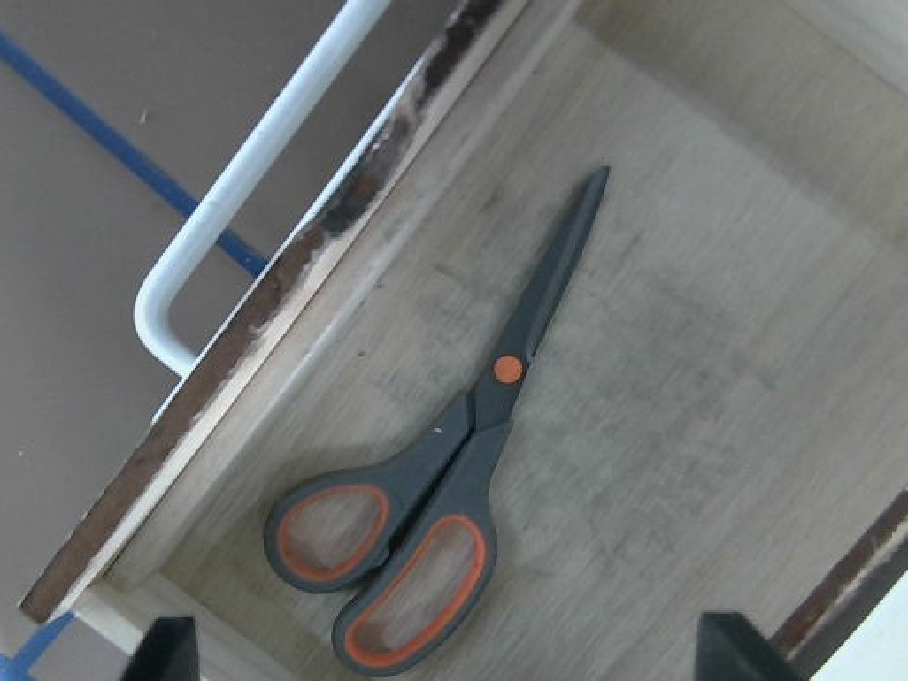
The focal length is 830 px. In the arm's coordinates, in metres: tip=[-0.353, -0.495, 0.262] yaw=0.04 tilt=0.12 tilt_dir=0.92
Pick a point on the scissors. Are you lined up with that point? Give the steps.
Scissors: at (402, 520)
Going straight down, the gripper lands at: (402, 490)
Offset right in the picture: about 0.000 m
Offset up in the picture: about -0.011 m
Picture right, in the arm's axes = (cos(yaw), sin(yaw)) = (cos(0.04), sin(0.04)) = (0.999, 0.040)
Picture up, in the arm's axes = (-sin(yaw), cos(yaw)) = (-0.040, 0.999)
Move = offset right * picture right + offset up * picture up = 0.000 * (0.999, 0.040) + (-0.011) * (-0.040, 0.999) = (0.000, -0.011) m
New position = tip + move = (-0.353, -0.495) + (0.000, -0.011) = (-0.353, -0.506) m
Length of the move = sqrt(0.000^2 + (-0.011)^2) = 0.011 m
Lined up (within 0.02 m)? 0.011 < 0.02, so yes
